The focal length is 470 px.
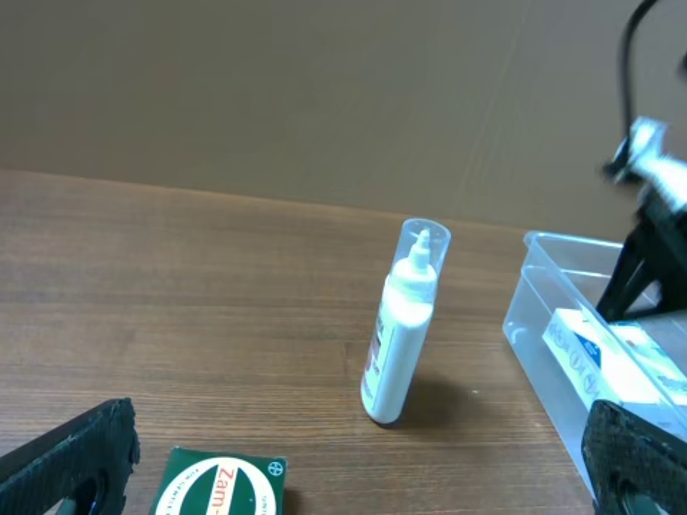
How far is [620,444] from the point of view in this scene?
8.0 centimetres

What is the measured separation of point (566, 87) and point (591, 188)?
15.9 centimetres

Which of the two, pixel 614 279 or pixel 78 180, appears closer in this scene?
pixel 614 279

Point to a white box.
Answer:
[620,364]

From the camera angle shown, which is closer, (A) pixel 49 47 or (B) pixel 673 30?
(A) pixel 49 47

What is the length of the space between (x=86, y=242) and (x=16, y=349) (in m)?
0.15

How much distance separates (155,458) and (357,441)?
0.12 m

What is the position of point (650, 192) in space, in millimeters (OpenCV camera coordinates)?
(203, -43, 296)

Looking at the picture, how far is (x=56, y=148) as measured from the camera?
0.54 metres

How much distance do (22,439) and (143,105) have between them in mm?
380

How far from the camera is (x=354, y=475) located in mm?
277

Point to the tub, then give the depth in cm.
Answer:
(570, 386), 31.5 cm

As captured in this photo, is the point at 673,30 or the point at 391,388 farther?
the point at 673,30

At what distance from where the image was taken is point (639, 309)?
12.08 inches

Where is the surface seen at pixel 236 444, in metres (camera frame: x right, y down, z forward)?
(-0.064, 0.113, 0.283)

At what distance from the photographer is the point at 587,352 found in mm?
290

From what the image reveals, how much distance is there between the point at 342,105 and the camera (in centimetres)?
55.0

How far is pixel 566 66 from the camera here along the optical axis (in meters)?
0.55

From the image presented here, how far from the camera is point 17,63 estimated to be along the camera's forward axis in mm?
492
